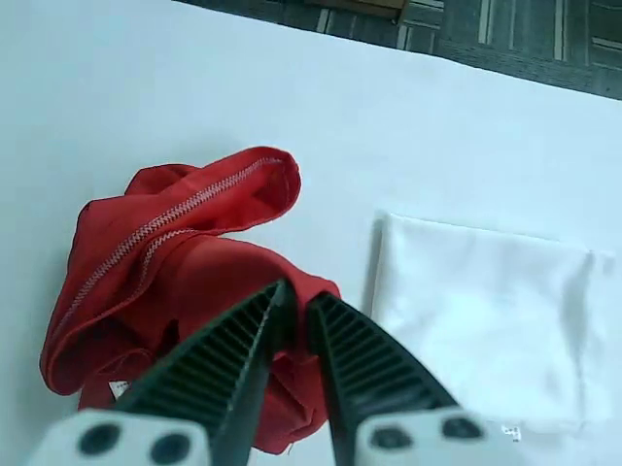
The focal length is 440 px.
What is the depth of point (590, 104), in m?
0.41
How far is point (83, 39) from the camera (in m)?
0.38
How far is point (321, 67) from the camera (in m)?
0.39
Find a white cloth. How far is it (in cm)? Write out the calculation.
Pixel: (496, 310)
Edges: (372, 308), (602, 345)
Size in the image = √((602 - 372)² + (345 - 308)²) = 233 px
Physical size ≈ 17.6 cm
Distance = focal length × physical size / size in the image = 440 × 17.6 / 233 = 33.2 cm
